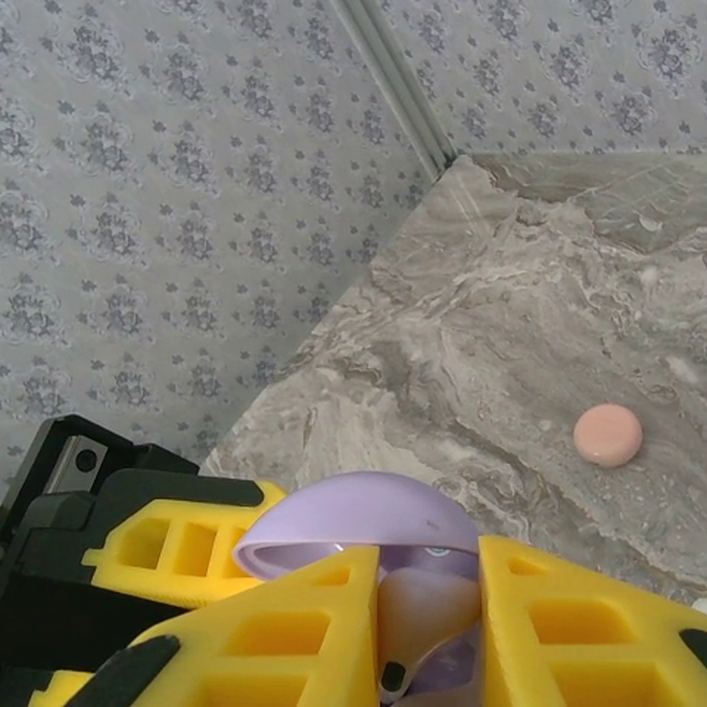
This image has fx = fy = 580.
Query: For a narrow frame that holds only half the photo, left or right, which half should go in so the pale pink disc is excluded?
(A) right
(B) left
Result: (B)
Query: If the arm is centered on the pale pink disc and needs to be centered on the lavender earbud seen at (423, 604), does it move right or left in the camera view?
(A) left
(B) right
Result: (A)
